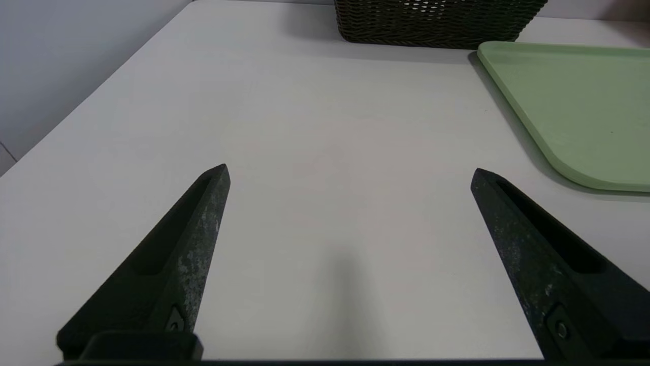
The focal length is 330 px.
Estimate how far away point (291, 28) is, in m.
0.468
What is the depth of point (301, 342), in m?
0.164
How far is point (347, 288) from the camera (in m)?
0.185
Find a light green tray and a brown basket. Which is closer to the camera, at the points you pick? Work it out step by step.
Light green tray: at (574, 88), depth ≈ 36.3 cm
Brown basket: at (429, 23), depth ≈ 40.7 cm
Compare the depths: 36.3 < 40.7
Closer: light green tray
